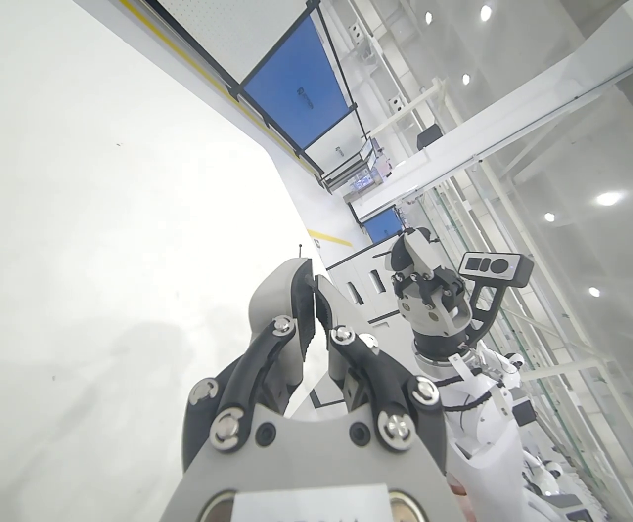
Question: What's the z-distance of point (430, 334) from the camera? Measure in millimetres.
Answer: It's 239 millimetres away.

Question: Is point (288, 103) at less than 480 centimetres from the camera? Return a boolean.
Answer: true

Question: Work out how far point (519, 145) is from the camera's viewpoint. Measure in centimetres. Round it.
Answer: 298 centimetres from the camera.

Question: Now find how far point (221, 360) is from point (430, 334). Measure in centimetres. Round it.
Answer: Roughly 23 centimetres in a straight line.

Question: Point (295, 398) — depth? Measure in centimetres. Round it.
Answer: About 30 centimetres from the camera.

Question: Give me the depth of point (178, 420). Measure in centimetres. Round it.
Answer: 18 centimetres.

